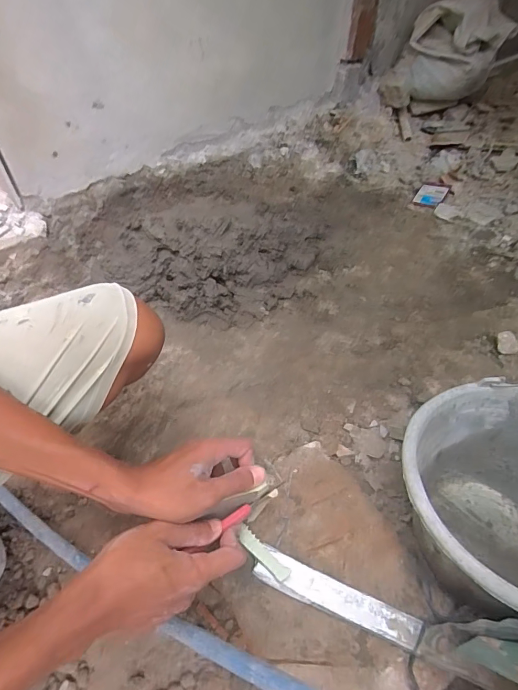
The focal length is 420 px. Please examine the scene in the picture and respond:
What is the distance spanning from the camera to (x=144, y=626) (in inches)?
14.11

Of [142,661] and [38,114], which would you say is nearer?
[142,661]

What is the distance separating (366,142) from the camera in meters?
1.329

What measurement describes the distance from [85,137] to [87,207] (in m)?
0.155

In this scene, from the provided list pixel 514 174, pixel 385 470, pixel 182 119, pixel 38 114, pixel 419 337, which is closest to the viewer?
pixel 385 470

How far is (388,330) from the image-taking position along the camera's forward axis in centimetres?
83.5

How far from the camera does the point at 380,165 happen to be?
1.334m

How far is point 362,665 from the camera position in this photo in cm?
40.5

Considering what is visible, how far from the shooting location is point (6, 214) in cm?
95.6

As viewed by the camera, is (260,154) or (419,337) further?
(260,154)

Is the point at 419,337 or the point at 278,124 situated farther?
the point at 278,124

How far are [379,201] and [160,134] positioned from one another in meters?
0.633

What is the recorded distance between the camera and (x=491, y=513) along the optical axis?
551 mm

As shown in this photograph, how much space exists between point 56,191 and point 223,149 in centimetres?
51.1

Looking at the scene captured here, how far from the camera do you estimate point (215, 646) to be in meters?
0.378

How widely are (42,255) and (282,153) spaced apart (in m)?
0.806

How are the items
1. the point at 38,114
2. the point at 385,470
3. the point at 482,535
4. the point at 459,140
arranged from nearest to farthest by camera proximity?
the point at 482,535, the point at 385,470, the point at 38,114, the point at 459,140

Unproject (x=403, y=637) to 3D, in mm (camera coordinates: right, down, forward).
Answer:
(142, 288, 408)

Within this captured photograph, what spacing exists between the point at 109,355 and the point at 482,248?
996 mm

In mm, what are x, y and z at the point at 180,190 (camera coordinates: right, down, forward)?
(-217, -429, 1151)

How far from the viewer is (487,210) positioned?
1141 millimetres

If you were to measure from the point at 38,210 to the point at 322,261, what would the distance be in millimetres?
697

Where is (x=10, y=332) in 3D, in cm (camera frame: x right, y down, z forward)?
(-23.5, -1.2, 39.2)
